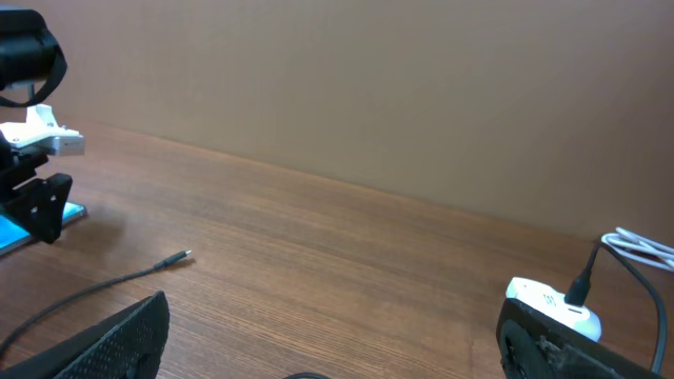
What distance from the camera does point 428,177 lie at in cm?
60.6

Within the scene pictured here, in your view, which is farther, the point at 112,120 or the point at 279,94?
the point at 112,120

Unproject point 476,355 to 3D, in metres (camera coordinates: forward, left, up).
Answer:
(0.321, -0.135, -0.158)

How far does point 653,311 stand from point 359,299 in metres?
0.37

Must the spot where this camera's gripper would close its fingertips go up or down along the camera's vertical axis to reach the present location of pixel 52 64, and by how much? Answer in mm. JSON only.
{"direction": "up", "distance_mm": 160}

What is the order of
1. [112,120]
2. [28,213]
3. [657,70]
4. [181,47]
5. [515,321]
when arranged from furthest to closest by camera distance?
[112,120] > [181,47] > [657,70] > [28,213] > [515,321]

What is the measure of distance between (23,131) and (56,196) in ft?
0.27

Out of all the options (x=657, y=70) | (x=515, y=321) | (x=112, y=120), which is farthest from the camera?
(x=112, y=120)

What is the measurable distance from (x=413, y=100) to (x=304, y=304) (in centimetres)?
37.6

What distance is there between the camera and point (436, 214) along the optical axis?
22.69 inches

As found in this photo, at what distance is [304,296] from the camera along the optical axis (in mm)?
360

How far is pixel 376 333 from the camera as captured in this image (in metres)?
0.33

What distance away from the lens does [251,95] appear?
2.077 ft

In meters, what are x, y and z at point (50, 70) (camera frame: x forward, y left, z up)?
(0.342, 0.287, 0.120)

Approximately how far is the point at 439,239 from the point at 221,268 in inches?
12.16

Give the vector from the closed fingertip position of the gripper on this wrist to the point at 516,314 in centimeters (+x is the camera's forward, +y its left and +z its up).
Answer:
(-0.9, -4.7, 0.3)

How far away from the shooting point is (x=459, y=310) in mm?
373

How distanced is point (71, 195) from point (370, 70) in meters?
0.48

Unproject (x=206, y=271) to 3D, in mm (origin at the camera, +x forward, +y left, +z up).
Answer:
(375, 139, -91)

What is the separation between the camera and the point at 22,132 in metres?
0.36

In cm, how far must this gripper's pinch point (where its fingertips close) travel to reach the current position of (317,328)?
24.9

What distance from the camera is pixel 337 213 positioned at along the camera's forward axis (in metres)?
0.53

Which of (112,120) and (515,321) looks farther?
(112,120)

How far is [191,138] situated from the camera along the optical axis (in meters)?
0.70

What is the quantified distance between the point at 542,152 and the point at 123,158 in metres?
0.71

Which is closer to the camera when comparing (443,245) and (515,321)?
(515,321)

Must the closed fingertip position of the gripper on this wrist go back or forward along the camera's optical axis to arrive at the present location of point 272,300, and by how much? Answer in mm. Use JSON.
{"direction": "forward", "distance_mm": 253}
